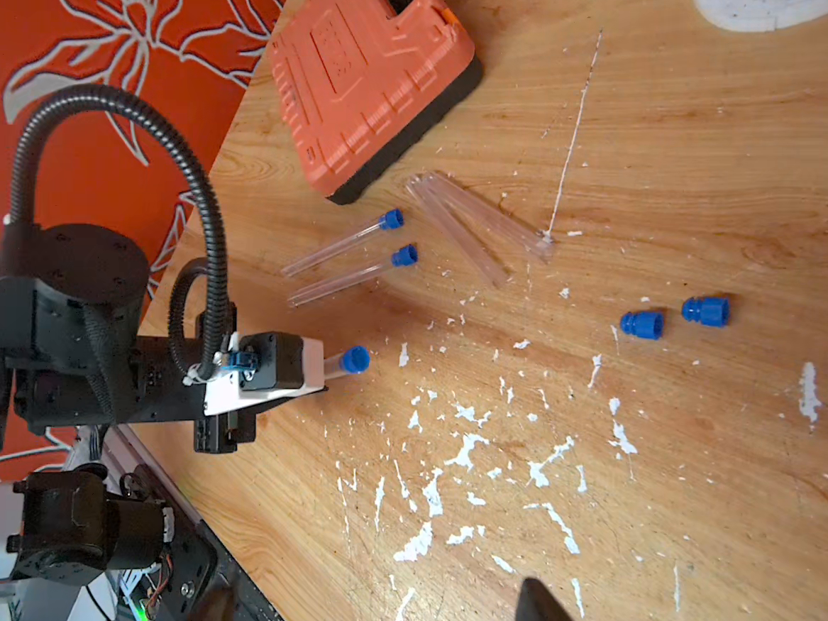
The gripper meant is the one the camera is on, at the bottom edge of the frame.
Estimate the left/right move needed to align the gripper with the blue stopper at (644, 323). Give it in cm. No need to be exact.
Right: 16 centimeters.
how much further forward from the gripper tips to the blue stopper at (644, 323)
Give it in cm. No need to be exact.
20 centimeters.
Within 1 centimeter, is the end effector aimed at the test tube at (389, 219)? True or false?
False.
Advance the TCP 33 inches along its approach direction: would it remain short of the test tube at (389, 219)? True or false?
False.
